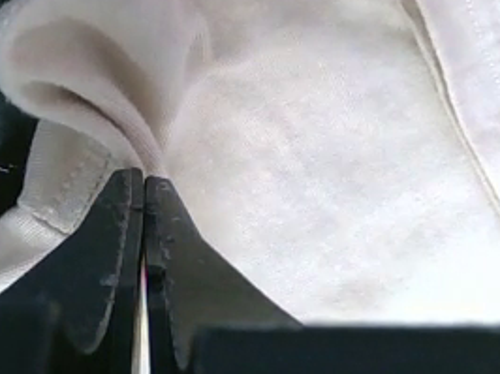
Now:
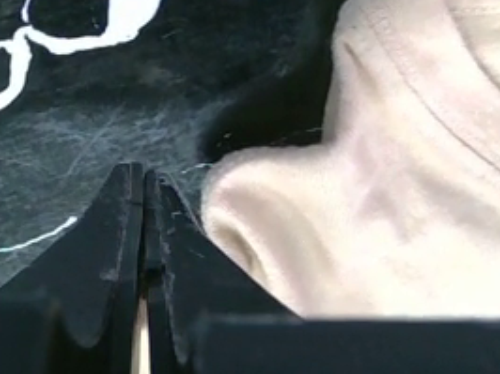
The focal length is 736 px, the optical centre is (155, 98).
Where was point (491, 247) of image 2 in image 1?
[333, 46]
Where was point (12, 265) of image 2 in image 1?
out of view
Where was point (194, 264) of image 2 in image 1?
on the gripper
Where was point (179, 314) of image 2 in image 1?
on the gripper
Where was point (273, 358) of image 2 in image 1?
on the gripper
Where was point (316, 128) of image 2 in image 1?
out of view
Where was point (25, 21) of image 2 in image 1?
out of view
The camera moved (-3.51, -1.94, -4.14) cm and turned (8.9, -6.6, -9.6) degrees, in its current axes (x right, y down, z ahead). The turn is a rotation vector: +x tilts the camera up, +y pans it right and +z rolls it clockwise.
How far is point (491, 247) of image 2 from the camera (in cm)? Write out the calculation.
In image 1: (333, 46)
Lens distortion: small
Without the rotation = (333, 46) rotated by (-8.9, 6.6, 9.6) degrees = (423, 199)
Parallax in x = 423 - 491 = -68 px
Pixels from centre = 423 - 155 = 268 px
Depth = (focal length * move right - pixels from centre * move ahead) / parallax = (736 * (-3.51) - 268 * (-4.14)) / (-68) = (-2583.36 - (-1109.52)) / (-68) = -1473.84 / (-68) = 21.7 cm
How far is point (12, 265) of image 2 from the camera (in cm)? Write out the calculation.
In image 1: out of view, so can't triangulate
Depth by eye ~ 21.0 cm
